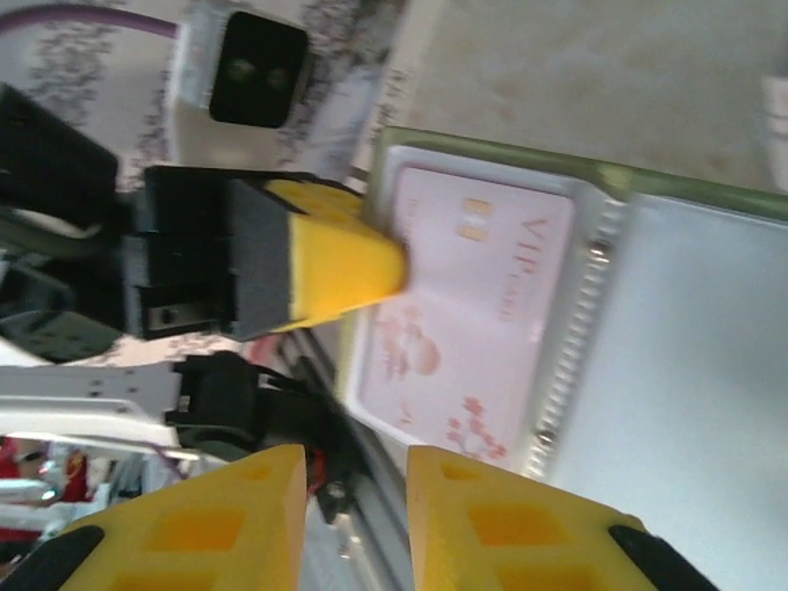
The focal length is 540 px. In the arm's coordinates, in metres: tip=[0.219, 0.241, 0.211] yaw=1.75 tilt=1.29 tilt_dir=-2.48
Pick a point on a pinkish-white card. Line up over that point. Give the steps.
Pinkish-white card: pixel (463, 307)
Going straight down, the gripper lands at: (643, 509)
Gap right in the picture ~ -0.018 m
Gap up in the picture ~ 0.055 m
Picture right, in the arm's axes = (cos(yaw), sin(yaw)) = (cos(1.75), sin(1.75)) = (-0.178, 0.984)
Picture up, in the arm's axes = (-sin(yaw), cos(yaw)) = (-0.984, -0.178)
Move = gap right * picture right + gap up * picture up = -0.018 * (-0.178, 0.984) + 0.055 * (-0.984, -0.178) = (-0.051, -0.028) m
New position = tip + move = (0.219, 0.241) + (-0.051, -0.028) = (0.168, 0.213) m
Distance to move = sqrt((-0.051)**2 + (-0.028)**2) = 0.058 m
Lined up to begin with (within 0.02 m)? 0.058 >= 0.02, so no
